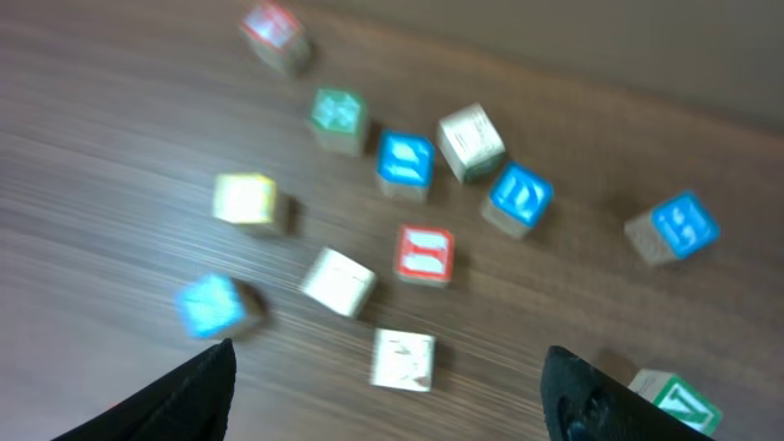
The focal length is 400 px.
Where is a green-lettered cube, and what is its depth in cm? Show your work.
Pixel: (338, 114)
Edge pixels: (333, 150), (346, 90)
Apparent size = √((346 − 333)² + (150 − 90)²) = 61 px
Real size ≈ 4.2 cm
Depth = focal length × real size ÷ apparent size = 400 × 4.2 ÷ 61 = 27.5 cm
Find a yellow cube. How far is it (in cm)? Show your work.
Pixel: (249, 202)
Edge pixels: (250, 174), (250, 233)
Apparent size = 233 − 174 = 59 px
Real size ≈ 3.9 cm
Depth = focal length × real size ÷ apparent size = 400 × 3.9 ÷ 59 = 26.4 cm
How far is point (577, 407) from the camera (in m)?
0.077
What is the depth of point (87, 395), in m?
0.253
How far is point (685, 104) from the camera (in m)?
0.288
